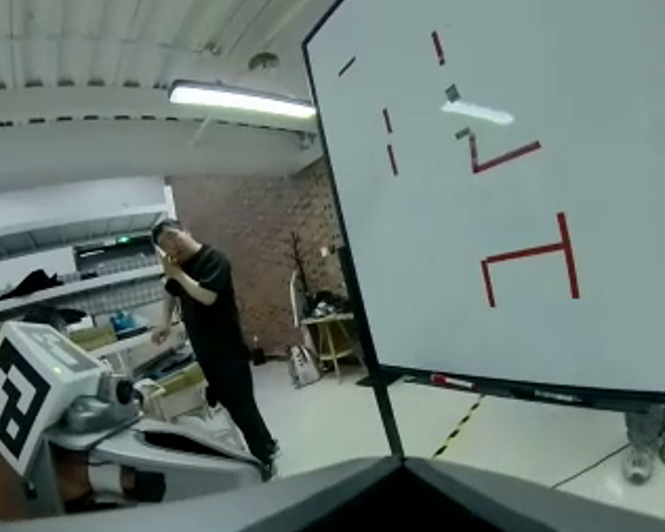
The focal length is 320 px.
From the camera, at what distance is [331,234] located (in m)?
3.58

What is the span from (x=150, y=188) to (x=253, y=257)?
5.437ft

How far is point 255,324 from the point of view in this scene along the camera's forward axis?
5.05 metres

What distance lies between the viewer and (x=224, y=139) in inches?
128.81

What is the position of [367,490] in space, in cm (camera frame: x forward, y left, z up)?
(8.1, -0.8, -6.7)

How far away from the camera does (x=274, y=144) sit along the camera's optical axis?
11.881 ft

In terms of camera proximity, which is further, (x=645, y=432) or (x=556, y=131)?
(x=645, y=432)

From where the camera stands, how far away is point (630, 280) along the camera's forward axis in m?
0.29

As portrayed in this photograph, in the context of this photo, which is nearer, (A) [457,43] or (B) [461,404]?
(A) [457,43]

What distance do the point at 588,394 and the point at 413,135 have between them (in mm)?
529

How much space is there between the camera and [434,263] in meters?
0.57

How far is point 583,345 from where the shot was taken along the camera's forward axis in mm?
348

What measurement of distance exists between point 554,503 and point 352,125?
747 millimetres

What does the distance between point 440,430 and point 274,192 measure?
3454mm

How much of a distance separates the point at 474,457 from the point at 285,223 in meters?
3.42

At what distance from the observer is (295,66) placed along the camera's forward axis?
2596mm

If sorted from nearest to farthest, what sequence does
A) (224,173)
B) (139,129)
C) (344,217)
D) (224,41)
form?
(344,217) → (224,41) → (139,129) → (224,173)

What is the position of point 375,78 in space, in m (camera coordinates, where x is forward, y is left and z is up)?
(0.611, -0.074, 0.386)

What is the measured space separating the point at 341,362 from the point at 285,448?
1.48 meters

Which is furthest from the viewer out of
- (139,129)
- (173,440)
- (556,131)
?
(139,129)

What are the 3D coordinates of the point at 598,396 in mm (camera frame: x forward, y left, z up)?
(327, -374, -184)

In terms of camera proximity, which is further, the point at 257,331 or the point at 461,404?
the point at 257,331

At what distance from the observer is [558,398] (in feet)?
1.21
